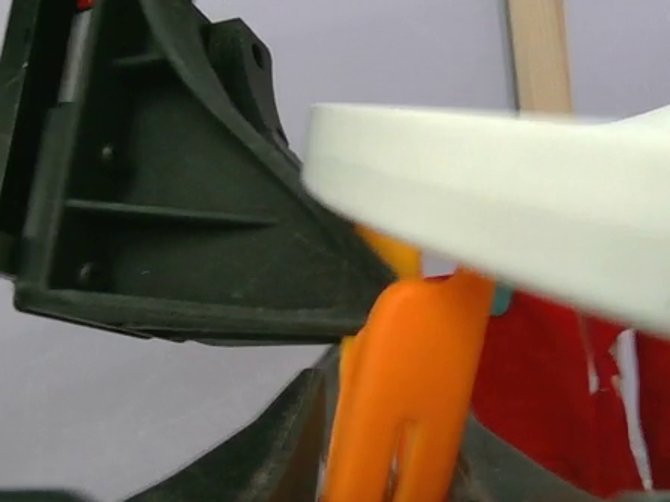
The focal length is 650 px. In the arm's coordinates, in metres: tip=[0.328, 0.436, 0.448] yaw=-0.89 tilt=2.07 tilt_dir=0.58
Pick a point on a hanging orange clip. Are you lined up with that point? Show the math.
Hanging orange clip: pixel (396, 465)
Going straight down, the gripper lands at: (367, 386)
Offset right in the picture ≈ 0.008 m
Offset up in the picture ≈ -0.053 m
Picture right, in the arm's axes = (cos(yaw), sin(yaw)) = (cos(-0.89), sin(-0.89)) = (0.629, -0.777)
Picture up, in the arm's axes = (-sin(yaw), cos(yaw)) = (0.777, 0.629)
Move = offset right × picture right + offset up × picture up = 0.008 × (0.629, -0.777) + (-0.053) × (0.777, 0.629) = (-0.036, -0.040) m
Goal = tip + move = (0.328, 0.436) + (-0.036, -0.040) = (0.292, 0.396) m
Length of the move = √((-0.036)² + (-0.040)²) = 0.054 m
Lined up (within 0.02 m)? 0.054 ≥ 0.02, so no
